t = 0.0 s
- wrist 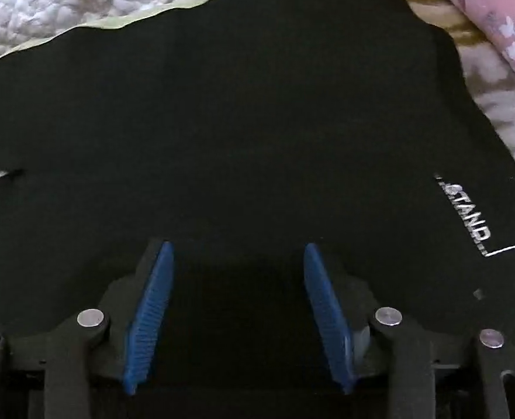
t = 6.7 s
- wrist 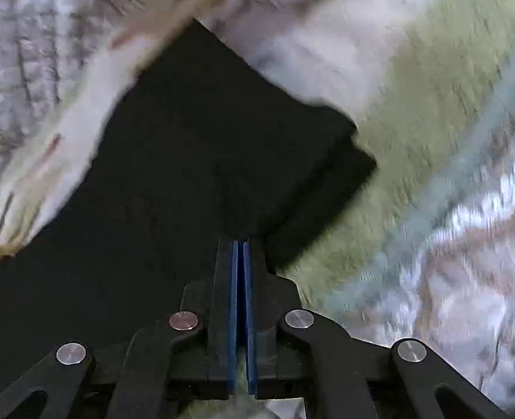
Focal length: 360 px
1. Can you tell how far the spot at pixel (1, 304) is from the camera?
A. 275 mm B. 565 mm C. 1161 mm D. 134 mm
A
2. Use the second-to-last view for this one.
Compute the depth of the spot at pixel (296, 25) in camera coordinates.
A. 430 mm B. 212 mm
B
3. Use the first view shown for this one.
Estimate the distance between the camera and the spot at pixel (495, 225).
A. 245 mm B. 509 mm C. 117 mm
C
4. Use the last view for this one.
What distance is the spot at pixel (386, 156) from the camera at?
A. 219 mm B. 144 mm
B
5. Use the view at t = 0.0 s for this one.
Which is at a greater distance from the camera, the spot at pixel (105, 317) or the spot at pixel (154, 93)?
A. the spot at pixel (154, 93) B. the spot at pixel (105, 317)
A
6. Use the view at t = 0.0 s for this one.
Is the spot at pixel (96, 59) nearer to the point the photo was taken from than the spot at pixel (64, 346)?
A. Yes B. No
B
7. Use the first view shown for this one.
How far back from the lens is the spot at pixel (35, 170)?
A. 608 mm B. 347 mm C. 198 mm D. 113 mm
C
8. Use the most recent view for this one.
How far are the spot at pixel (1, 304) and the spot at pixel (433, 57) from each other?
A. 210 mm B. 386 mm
B
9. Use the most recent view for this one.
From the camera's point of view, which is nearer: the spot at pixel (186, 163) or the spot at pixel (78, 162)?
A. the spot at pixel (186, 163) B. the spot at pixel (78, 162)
A
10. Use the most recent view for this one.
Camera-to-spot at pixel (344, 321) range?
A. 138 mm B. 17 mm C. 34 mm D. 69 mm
A
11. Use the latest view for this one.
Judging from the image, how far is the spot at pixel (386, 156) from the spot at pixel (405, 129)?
14 mm
